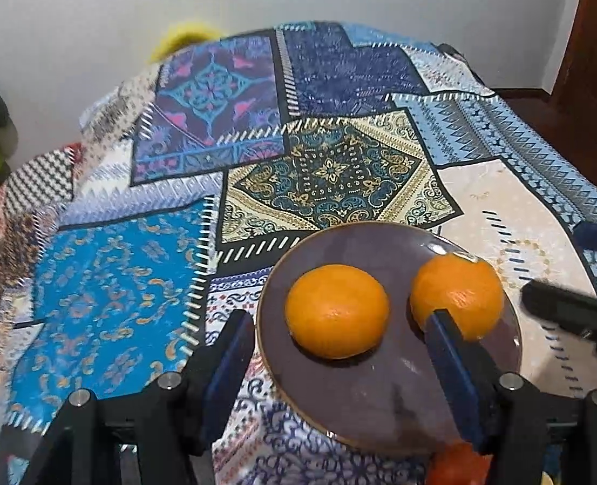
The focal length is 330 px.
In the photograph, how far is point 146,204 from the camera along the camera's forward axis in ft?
1.176

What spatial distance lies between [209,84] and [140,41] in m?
0.898

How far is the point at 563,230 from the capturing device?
9.62 inches

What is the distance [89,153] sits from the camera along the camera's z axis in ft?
1.574

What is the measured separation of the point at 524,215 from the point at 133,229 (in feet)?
1.373

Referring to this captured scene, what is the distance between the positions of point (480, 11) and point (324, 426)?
1798 mm

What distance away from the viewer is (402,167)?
13.95 inches

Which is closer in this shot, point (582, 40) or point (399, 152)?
point (399, 152)

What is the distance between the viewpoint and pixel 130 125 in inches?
15.35

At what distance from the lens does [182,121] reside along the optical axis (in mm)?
407

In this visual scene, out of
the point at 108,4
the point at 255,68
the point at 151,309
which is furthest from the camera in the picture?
the point at 108,4

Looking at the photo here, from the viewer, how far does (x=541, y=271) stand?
238 millimetres

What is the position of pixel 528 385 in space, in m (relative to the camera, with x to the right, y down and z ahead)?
(0.057, 0.038, 0.063)

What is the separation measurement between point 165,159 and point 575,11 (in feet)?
7.406

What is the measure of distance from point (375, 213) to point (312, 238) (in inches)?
3.01

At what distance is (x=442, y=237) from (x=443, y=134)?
0.588 feet

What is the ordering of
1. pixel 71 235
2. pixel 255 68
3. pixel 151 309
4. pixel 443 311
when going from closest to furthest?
pixel 443 311
pixel 151 309
pixel 71 235
pixel 255 68

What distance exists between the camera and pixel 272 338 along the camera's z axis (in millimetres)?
209

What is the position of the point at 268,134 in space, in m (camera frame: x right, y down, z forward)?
(-0.039, -0.132, 0.395)

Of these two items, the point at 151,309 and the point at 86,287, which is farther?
the point at 86,287

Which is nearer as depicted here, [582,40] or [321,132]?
[321,132]

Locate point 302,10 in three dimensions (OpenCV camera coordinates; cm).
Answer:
(-1.6, -89.3, 106.0)

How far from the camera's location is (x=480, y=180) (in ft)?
1.058
